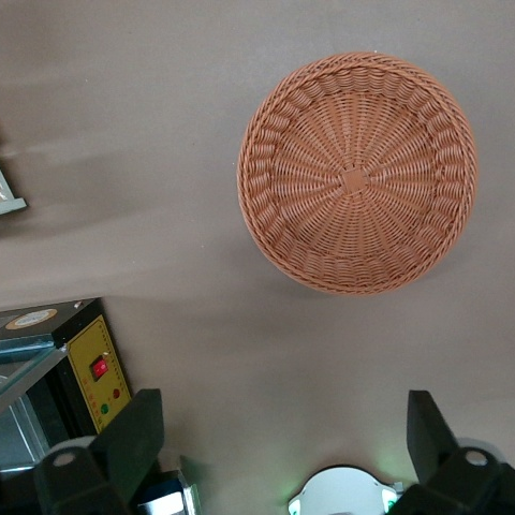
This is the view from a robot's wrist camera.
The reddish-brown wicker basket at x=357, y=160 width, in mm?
286 mm
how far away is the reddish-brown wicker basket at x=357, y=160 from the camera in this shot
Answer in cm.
54.1 cm
